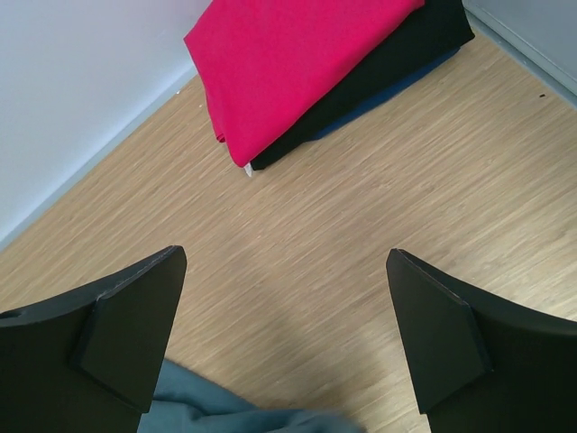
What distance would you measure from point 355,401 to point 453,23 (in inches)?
14.41

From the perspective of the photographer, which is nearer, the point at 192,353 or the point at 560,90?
the point at 560,90

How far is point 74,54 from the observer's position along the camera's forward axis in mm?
457

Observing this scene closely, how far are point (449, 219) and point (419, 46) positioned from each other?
0.168 meters

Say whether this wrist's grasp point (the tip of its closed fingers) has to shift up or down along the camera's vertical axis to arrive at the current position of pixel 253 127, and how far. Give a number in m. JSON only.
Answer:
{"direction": "up", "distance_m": 0.113}

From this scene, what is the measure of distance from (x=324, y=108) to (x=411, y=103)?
3.90 inches

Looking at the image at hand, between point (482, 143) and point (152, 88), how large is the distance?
47.4 cm

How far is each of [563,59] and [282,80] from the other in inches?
10.57

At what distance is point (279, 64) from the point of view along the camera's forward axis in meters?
0.371

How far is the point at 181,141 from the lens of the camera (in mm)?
509

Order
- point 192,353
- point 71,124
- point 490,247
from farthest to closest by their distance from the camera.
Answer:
point 71,124 → point 192,353 → point 490,247

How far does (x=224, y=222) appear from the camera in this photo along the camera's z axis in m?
0.447

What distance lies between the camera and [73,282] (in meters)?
0.528

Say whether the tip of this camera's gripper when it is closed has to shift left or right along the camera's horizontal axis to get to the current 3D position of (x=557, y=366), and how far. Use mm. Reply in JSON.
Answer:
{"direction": "right", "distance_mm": 46}

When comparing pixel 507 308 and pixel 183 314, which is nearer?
pixel 507 308

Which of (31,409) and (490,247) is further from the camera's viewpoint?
(490,247)

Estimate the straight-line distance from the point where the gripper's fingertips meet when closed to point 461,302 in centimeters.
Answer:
7.7

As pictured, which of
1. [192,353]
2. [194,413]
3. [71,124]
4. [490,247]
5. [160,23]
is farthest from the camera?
[71,124]

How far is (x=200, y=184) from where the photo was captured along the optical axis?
0.477 metres

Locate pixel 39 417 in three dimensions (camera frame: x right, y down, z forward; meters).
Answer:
(-0.050, 0.040, 0.070)

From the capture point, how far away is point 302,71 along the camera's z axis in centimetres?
35.3

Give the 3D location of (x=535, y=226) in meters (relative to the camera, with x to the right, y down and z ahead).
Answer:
(0.222, 0.010, 0.315)

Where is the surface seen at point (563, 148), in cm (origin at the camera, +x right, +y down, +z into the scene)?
(25.1, -6.2, 32.1)

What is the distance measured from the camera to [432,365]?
0.104m

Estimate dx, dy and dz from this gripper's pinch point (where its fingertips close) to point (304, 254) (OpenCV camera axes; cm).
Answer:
(1.9, 2.5, 24.6)

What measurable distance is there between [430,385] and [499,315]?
0.039 meters

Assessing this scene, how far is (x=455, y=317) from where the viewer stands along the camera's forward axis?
8.9 centimetres
